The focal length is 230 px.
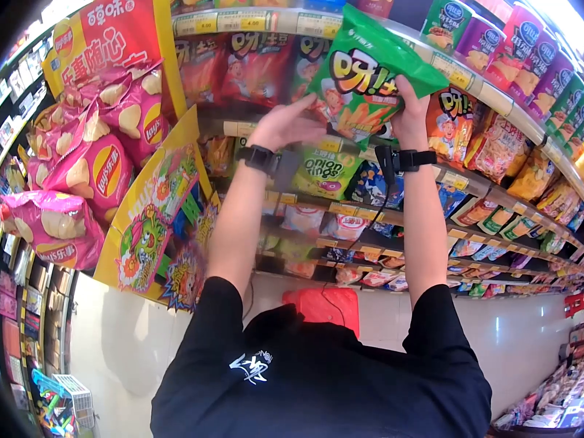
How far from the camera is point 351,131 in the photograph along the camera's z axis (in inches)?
13.99

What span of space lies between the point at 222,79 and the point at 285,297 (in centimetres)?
131.0

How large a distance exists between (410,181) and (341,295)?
2.534ft

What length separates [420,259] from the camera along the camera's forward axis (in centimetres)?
30.5

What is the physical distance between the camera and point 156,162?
0.999 feet

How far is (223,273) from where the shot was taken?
1.007ft

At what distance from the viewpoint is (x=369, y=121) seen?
1.049 feet

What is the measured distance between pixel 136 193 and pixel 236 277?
202 millimetres

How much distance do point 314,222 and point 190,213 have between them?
48.1 cm

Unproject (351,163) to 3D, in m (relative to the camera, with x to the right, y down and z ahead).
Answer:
(0.136, -0.127, 0.493)

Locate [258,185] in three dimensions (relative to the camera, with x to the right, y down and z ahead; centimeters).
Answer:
(-5.2, -5.1, 33.9)

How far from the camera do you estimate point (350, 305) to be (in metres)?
0.951

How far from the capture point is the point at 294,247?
105.4 centimetres

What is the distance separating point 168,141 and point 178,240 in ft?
0.823

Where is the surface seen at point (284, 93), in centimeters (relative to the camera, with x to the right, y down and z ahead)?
(-2.1, -27.3, 43.4)

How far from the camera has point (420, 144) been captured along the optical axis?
294 millimetres

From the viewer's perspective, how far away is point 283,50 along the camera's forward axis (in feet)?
1.215
